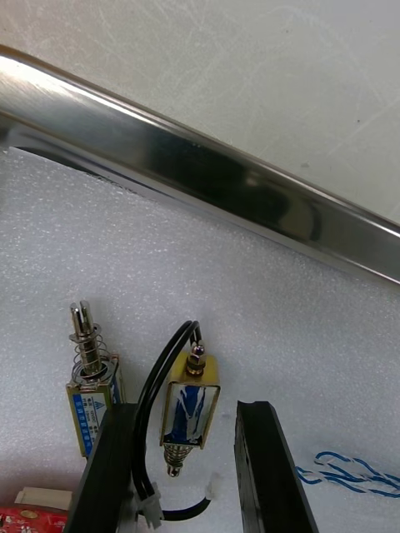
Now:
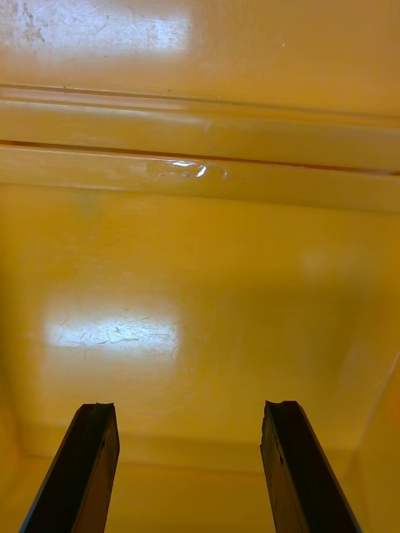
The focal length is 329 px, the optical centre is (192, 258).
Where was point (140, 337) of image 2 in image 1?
out of view
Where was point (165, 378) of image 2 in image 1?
out of view
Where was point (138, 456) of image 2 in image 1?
out of view
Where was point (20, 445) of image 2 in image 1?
out of view
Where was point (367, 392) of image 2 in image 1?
out of view
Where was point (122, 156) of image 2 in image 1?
out of view
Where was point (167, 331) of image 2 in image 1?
out of view
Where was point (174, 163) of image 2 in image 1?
out of view
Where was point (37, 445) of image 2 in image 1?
out of view
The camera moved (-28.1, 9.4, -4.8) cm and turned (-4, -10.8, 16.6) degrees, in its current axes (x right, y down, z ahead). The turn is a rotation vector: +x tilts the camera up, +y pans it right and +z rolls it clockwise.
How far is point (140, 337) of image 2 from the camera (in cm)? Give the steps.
Match in image 1: out of view, so can't triangulate
Estimated depth ≈ 23.9 cm
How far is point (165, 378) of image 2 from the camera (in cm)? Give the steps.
Match in image 1: out of view, so can't triangulate
Estimated depth ≈ 25.5 cm
